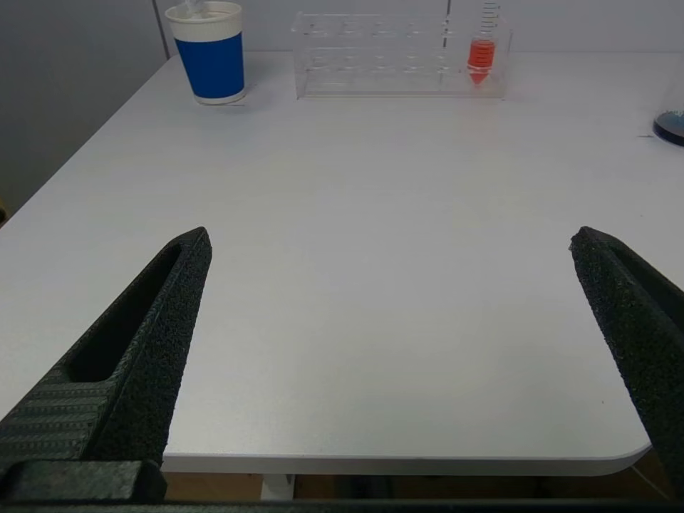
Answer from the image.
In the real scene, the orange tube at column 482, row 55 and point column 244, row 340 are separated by 16 inches, point to point.
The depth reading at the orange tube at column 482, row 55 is 20 inches.
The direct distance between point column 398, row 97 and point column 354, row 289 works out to 12 inches.
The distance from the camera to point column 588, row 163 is 16 inches.
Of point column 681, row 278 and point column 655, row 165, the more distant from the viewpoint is point column 655, row 165.
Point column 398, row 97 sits 21 inches from the camera.
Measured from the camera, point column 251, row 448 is 9 inches away.
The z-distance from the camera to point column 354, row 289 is 12 inches.
